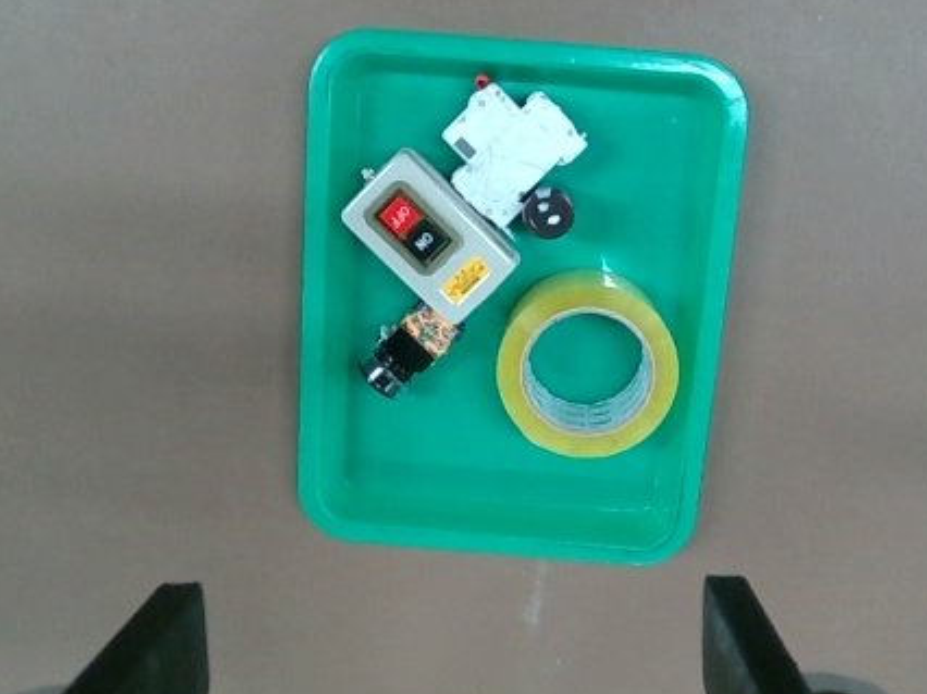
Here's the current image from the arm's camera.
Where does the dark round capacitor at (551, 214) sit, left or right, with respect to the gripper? right
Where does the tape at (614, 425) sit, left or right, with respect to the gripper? right
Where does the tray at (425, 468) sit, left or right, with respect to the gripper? left
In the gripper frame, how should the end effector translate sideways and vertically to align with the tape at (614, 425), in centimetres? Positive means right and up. (7.4, -6.2)
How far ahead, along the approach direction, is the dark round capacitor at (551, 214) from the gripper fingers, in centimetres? 33.6
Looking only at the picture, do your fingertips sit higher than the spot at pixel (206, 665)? yes
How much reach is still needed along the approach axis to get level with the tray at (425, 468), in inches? 16.1
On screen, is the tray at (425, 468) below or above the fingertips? above
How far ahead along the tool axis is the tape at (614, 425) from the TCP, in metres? 0.359
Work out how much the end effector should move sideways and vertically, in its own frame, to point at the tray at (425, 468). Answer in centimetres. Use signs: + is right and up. (-5.0, -10.7)
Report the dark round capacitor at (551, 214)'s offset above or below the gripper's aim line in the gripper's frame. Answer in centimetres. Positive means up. 7.0
